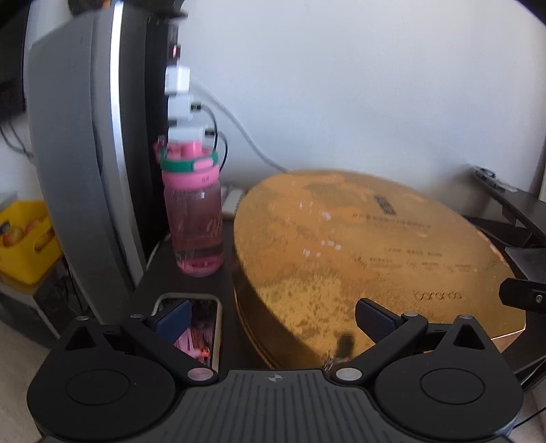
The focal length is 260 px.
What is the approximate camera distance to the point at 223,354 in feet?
0.779

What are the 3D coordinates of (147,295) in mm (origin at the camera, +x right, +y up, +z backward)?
(-166, -74, -292)

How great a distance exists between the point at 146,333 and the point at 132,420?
0.145ft

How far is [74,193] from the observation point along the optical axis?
1.095 ft

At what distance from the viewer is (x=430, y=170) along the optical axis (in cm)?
51.1

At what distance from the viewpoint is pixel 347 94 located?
440mm

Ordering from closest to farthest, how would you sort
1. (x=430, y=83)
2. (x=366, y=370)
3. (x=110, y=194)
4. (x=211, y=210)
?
1. (x=366, y=370)
2. (x=211, y=210)
3. (x=110, y=194)
4. (x=430, y=83)

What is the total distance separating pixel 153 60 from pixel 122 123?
12.9 cm

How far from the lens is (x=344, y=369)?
6.2 centimetres

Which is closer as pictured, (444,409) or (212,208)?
(444,409)

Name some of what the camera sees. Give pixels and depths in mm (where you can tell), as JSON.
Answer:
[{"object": "phone", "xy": [204, 327], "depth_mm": 251}, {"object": "yellow crate", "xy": [27, 240]}, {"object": "pink bottle", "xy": [192, 211], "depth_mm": 282}, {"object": "gold box", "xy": [358, 245]}]

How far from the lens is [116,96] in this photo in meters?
0.276

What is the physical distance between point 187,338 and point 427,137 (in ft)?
1.968

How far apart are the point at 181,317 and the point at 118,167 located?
329 millimetres

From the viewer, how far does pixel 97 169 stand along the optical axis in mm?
323

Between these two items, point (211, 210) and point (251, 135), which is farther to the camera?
point (251, 135)

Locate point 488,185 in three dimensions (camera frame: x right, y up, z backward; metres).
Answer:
(0.512, 0.128, -0.436)

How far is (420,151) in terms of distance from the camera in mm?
491
